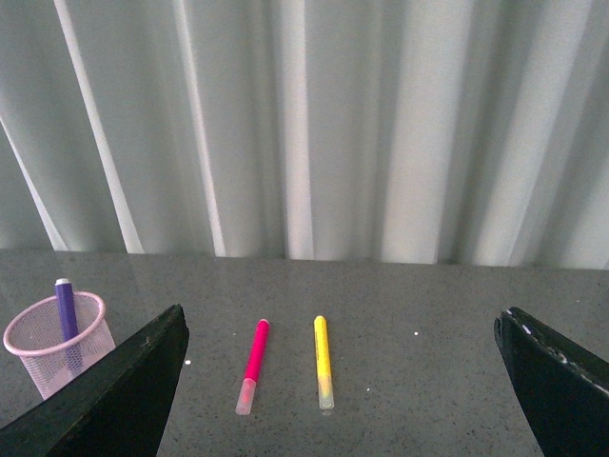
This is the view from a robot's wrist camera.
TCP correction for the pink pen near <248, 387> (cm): left: 7.0; down: 28.5
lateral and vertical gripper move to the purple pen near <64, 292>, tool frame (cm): left: 24.1; down: 16.1
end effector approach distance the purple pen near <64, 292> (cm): 20.8
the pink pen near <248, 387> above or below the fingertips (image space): below
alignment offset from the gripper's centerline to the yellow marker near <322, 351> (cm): right: 1.2; down: 28.4
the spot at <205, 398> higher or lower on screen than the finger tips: lower
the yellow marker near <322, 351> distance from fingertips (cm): 37.8
